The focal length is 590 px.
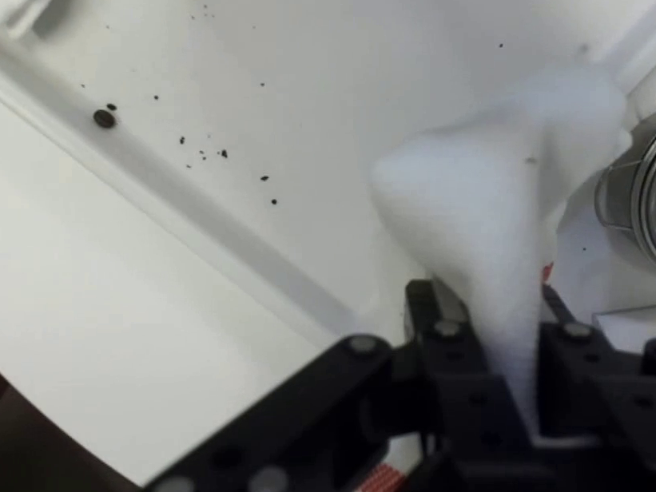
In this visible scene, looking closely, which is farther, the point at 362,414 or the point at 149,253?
the point at 149,253

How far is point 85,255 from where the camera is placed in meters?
0.343

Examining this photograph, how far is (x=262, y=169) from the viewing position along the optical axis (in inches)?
12.76

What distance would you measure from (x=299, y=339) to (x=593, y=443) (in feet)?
0.871

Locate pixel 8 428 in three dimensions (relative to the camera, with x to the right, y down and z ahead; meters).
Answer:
(-0.621, 0.356, 1.192)

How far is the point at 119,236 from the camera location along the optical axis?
0.340m

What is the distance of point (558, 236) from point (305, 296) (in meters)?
0.151

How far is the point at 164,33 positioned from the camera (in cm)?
30.4

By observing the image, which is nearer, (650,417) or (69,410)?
(650,417)

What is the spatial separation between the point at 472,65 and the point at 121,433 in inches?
12.02

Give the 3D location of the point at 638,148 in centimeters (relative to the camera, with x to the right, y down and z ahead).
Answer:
(17.2, -5.4, 31.3)

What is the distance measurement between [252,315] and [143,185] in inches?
3.89

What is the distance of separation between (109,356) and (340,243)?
157 millimetres

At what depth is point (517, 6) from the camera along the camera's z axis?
0.299 m

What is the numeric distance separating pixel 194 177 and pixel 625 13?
24.6 centimetres

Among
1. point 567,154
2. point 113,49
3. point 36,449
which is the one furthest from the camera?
point 36,449

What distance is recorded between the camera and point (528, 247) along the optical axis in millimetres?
138

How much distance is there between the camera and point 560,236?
0.334m

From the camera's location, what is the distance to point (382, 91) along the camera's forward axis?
31.1 cm

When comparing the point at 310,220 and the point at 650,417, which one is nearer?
the point at 650,417

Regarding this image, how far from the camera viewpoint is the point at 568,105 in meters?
0.155

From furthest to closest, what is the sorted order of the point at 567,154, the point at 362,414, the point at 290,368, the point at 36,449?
the point at 36,449, the point at 290,368, the point at 567,154, the point at 362,414

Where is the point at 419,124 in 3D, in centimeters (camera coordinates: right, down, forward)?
(5.0, -6.6, 31.5)
